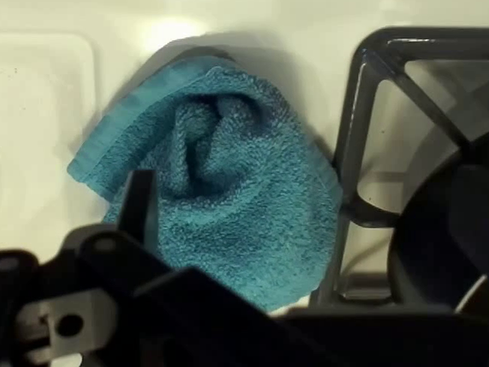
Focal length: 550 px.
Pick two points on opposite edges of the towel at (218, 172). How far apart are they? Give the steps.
True size ~ 15.4 cm
Opposite edges: (112, 102), (333, 249)
Size in pixels = sqrt((333 - 112)**2 + (249 - 102)**2) = 265 px
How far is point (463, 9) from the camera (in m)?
0.30
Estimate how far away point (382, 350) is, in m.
0.09
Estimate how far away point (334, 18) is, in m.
0.31
